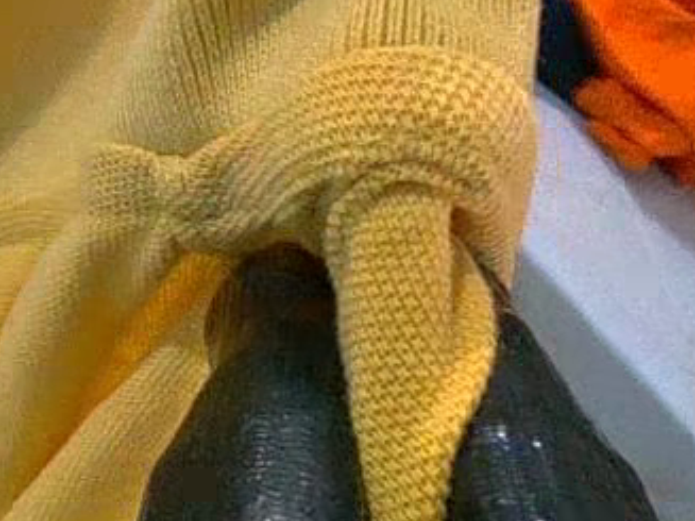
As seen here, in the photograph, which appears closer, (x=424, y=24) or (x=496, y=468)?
(x=496, y=468)

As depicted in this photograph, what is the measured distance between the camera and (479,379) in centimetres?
6.4

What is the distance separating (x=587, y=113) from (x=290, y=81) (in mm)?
478

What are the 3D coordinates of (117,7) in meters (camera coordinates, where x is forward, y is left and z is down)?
(0.123, 0.033, -0.037)

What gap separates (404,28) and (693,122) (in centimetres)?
47.3

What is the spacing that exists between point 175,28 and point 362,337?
0.167 ft

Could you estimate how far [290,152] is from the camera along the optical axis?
0.238ft

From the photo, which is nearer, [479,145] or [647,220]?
[479,145]

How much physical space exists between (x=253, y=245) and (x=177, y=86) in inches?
1.06

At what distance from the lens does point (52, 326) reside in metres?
0.108

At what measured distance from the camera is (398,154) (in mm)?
67

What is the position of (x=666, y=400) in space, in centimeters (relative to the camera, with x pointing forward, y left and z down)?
(39.5, -14.0, 6.2)

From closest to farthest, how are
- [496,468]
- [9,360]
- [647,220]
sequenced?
1. [496,468]
2. [9,360]
3. [647,220]

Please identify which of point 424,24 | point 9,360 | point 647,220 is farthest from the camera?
point 647,220

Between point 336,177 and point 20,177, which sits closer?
point 336,177

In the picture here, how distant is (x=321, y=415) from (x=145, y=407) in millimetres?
48

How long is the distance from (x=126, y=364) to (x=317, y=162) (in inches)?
2.01

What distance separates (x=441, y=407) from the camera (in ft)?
0.204

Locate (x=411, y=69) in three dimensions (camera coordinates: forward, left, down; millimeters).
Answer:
(73, -5, -16)

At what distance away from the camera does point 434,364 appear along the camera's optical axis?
0.063 m

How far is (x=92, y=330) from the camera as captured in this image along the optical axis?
0.107 meters

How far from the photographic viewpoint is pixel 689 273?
50.4 centimetres

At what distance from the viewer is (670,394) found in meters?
0.400
